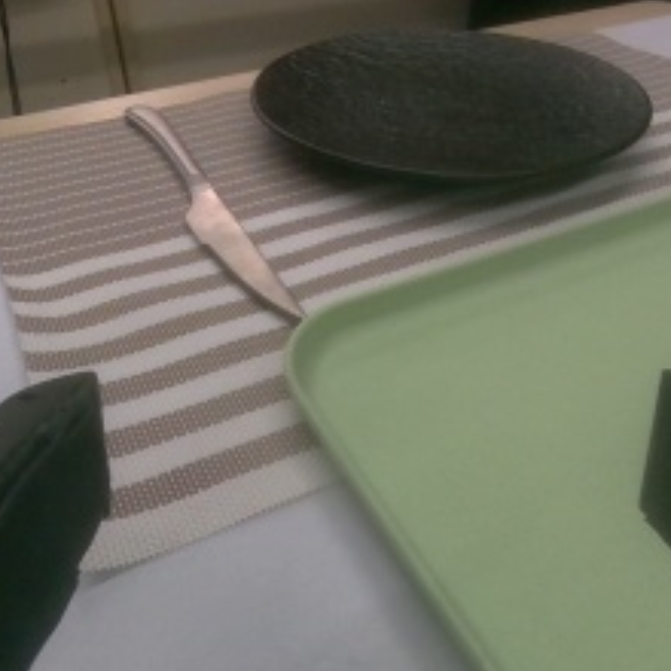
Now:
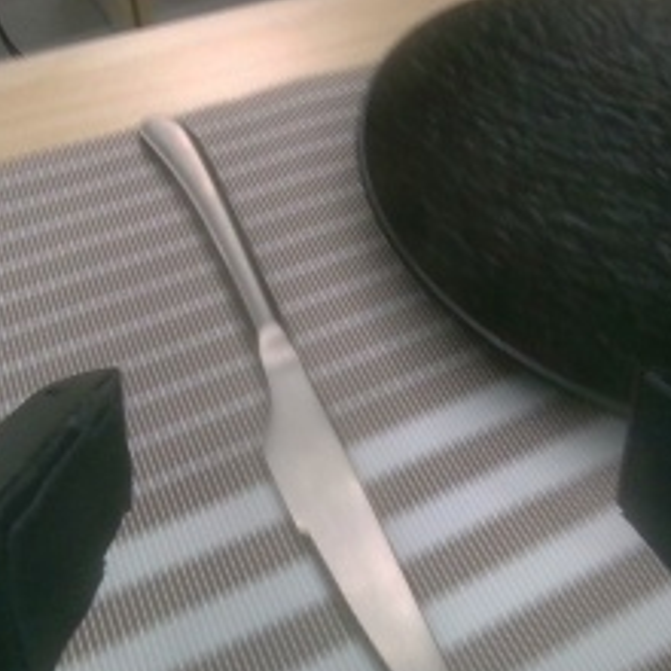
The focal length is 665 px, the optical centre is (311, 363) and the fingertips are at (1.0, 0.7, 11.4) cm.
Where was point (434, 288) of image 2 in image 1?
[303, 142]
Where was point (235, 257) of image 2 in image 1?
[180, 157]
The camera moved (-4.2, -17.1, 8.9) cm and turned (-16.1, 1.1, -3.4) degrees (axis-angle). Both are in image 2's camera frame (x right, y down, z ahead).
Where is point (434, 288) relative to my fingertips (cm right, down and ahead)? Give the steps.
Same point in image 1: (303, 142)
Lens distortion: small
Corrected for the turn = (303, 142) rotated by (16.1, -1.1, 3.4) degrees = (309, -94)
Shift in y = -94 - 288 = -382 px
Pixels from centre = -94 - 363 = -457 px
Depth = (focal length × move down - pixels from centre × move ahead) / shift = (665 × (-17.1) - (-457) × 8.9) / (-382) = (-11371.5 - (-4067.3)) / (-382) = -7304.2 / (-382) = 19.1 cm
Right of the camera = (x - centre x) × depth / focal length = (434 - 311) × 19.1 / 665 = 3.5 cm
Down from the camera = (y - centre y) × depth / focal length = (288 - 363) × 19.1 / 665 = -2.2 cm
Offset = (right, down, depth) - fingertips = (3.5, -2.2, 19.1) - (1.0, 0.7, 11.4) = (2.5, -2.9, 7.7) cm
Between the fingers? no
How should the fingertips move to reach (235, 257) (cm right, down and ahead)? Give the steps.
Same point in image 1: (180, 157)
Lens distortion: small
Corrected for the turn = (180, 157) rotated by (16.1, -1.1, 3.4) degrees = (167, -85)
Shift in y = -85 - 257 = -342 px
Pixels from centre = -85 - 363 = -448 px
Depth = (focal length × move down - pixels from centre × move ahead) / shift = (665 × (-17.1) - (-448) × 8.9) / (-342) = (-11371.5 - (-3987.2)) / (-342) = -7384.3 / (-342) = 21.6 cm
Right of the camera = (x - centre x) × depth / focal length = (235 - 311) × 21.6 / 665 = -2.5 cm
Down from the camera = (y - centre y) × depth / focal length = (257 - 363) × 21.6 / 665 = -3.4 cm
Offset = (right, down, depth) - fingertips = (-2.5, -3.4, 21.6) - (1.0, 0.7, 11.4) = (-3.5, -4.1, 10.2) cm
Between the fingers? no
